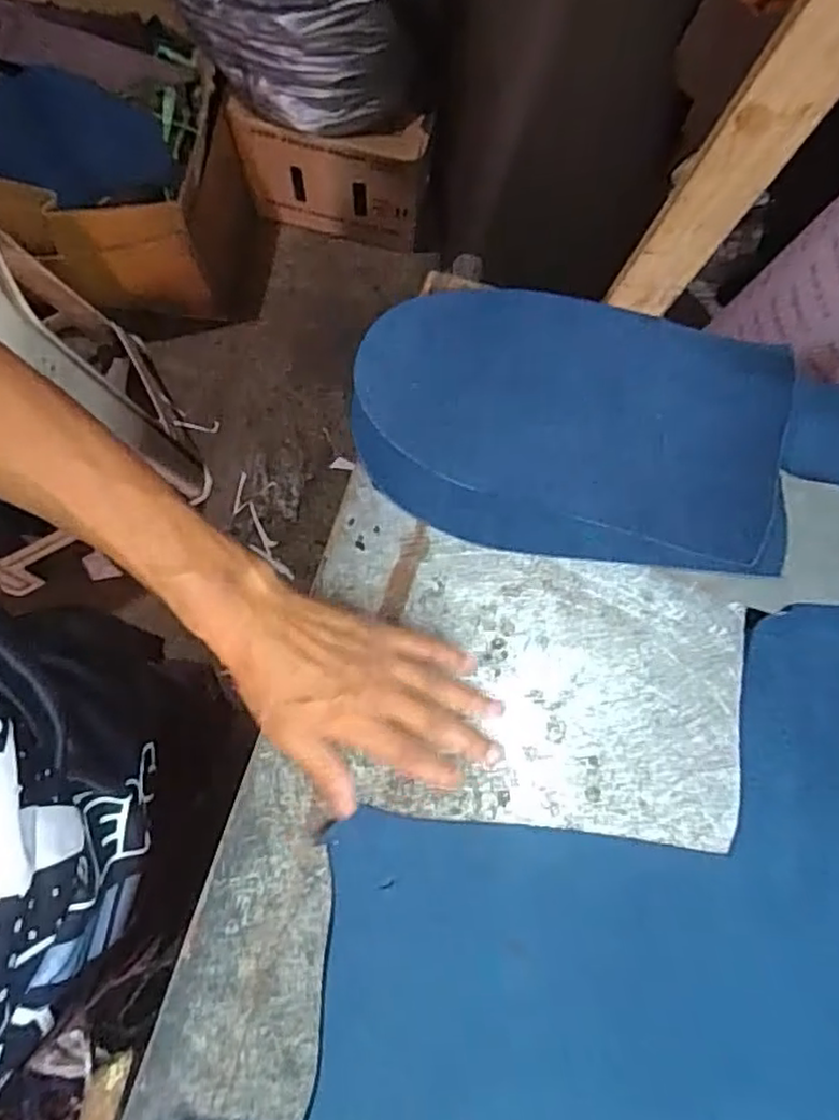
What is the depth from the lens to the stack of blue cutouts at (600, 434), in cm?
49.5
